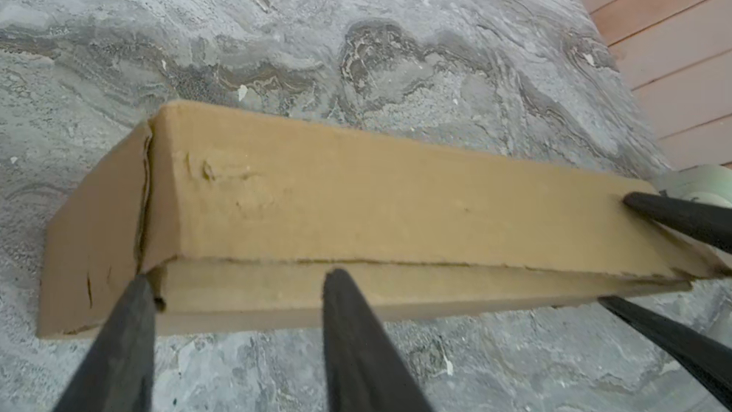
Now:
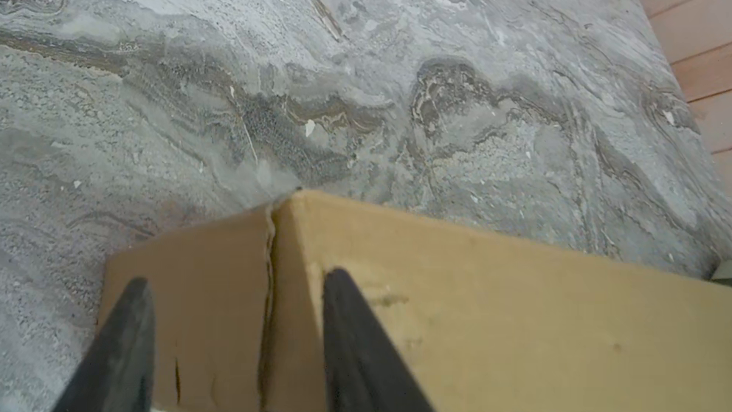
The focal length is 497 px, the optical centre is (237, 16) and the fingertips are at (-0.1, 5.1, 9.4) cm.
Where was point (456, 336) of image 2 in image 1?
[308, 200]
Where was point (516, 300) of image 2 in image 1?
[374, 177]
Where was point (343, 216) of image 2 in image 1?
[213, 119]
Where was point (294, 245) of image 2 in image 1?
[165, 141]
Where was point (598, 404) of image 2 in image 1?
[438, 247]
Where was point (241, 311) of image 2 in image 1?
[126, 204]
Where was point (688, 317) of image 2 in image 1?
[543, 191]
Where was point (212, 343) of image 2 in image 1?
[113, 246]
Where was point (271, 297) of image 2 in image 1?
[147, 186]
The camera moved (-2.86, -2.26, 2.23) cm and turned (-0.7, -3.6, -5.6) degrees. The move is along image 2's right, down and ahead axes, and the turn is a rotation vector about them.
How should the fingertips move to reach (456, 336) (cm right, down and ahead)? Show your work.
Same point in image 1: (308, 200)
Lens distortion: small
Corrected for the turn = (308, 200) rotated by (0.7, 3.6, 5.6) degrees = (322, 203)
Disparity in x = 322 - 456 = -134 px
Pixels from centre = 322 - 237 = 85 px
Depth = (focal length * move right - pixels from centre * move ahead) / disparity = (497 * (-2.86) - 85 * 2.23) / (-134) = (-1421.42 - 189.55) / (-134) = -1610.97 / (-134) = 12.0 cm
Right of the camera: about 5.3 cm
Down from the camera: about 7.2 cm
From the fingertips = (right, down, depth) - fingertips = (5.3, 7.2, 12.0) - (-0.1, 5.1, 9.4) = (5.4, 2.1, 2.6) cm
Is that point where the fingertips would close? no
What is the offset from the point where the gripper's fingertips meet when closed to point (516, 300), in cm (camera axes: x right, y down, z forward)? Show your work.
Same point in image 1: (374, 177)
Lens distortion: small
Corrected for the turn = (374, 177) rotated by (0.7, 3.6, 5.6) degrees = (391, 188)
Disparity in x = 391 - 516 = -125 px
Pixels from centre = 391 - 237 = 154 px
Depth = (focal length * move right - pixels from centre * move ahead) / disparity = (497 * (-2.86) - 154 * 2.23) / (-125) = (-1421.42 - 343.42) / (-125) = -1764.84 / (-125) = 14.1 cm
Right of the camera: about 7.9 cm
Down from the camera: about 7.5 cm
From the fingertips = (right, down, depth) - fingertips = (7.9, 7.5, 14.1) - (-0.1, 5.1, 9.4) = (8.0, 2.4, 4.7) cm
Is that point where the fingertips would close? no
